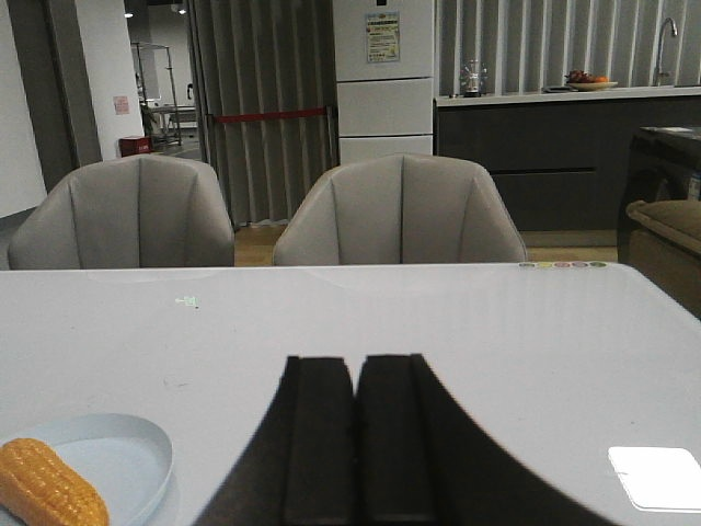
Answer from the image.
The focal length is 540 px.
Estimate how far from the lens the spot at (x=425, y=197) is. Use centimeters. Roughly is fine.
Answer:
107 cm.
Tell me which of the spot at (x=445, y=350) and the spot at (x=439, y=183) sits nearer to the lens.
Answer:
The spot at (x=445, y=350).
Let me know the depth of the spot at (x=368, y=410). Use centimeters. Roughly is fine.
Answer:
9 cm.
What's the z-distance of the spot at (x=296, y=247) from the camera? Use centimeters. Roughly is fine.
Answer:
104 cm.
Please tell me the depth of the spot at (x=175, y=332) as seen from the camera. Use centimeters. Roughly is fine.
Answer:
71 cm.
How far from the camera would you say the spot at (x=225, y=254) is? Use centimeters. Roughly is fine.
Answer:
114 cm.
